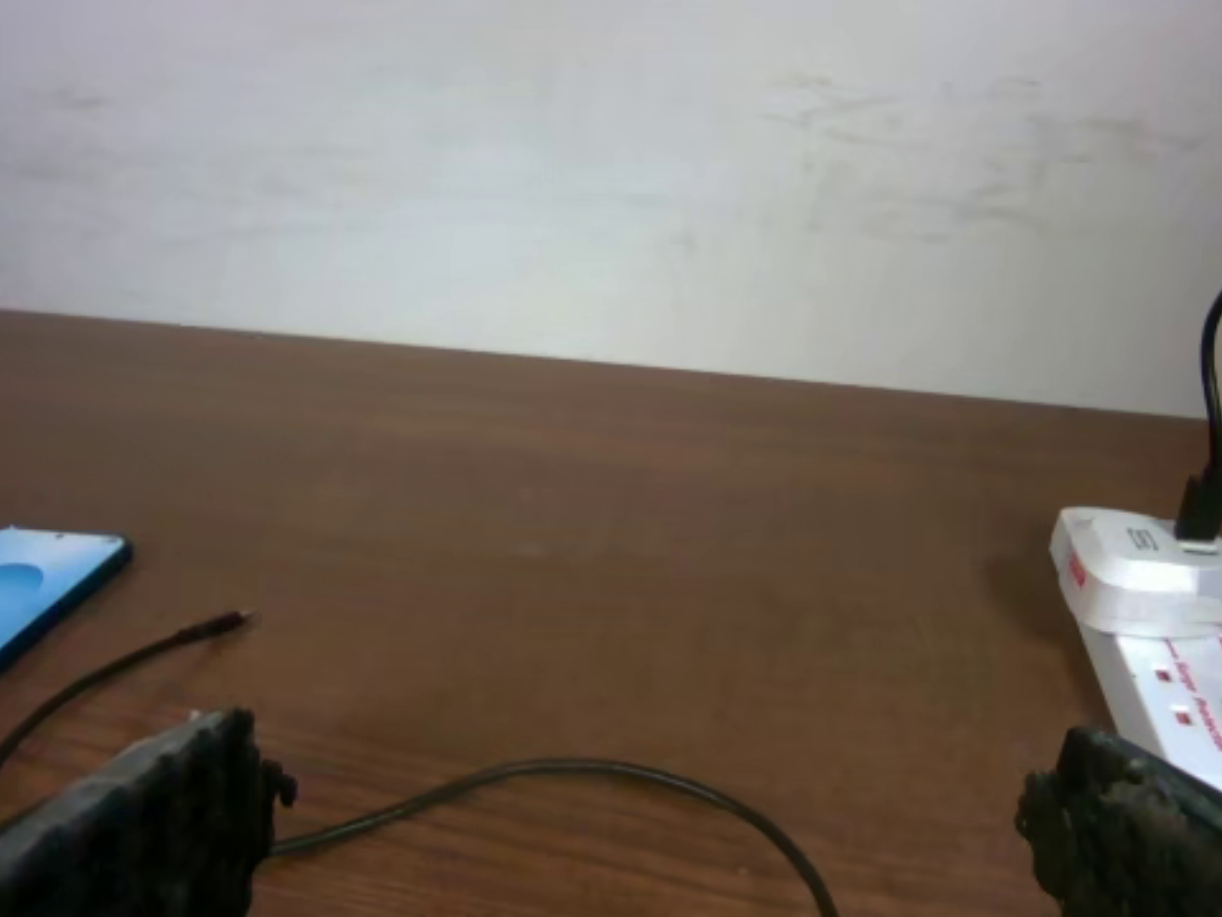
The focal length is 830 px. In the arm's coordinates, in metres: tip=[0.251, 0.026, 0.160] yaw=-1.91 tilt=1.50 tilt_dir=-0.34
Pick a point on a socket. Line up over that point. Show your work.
Socket: pixel (1202, 676)
Spot straight below the gripper: below the image
Error right in the image ~ 0.212 m
Error up in the image ~ 0.174 m
Image right, in the arm's axes = (cos(yaw), sin(yaw)) = (cos(-1.91), sin(-1.91)) = (-0.333, -0.943)
Image up, in the arm's axes = (-sin(yaw), cos(yaw)) = (0.943, -0.333)
Move = error right * image right + error up * image up = 0.212 * (-0.333, -0.943) + 0.174 * (0.943, -0.333) = (0.093, -0.258) m
New position = tip + move = (0.251, 0.026) + (0.093, -0.258) = (0.344, -0.232) m
Length of the move = sqrt(0.093**2 + (-0.258)**2) = 0.274 m
Lined up before moving (within 0.02 m)? 0.274 >= 0.02, so no
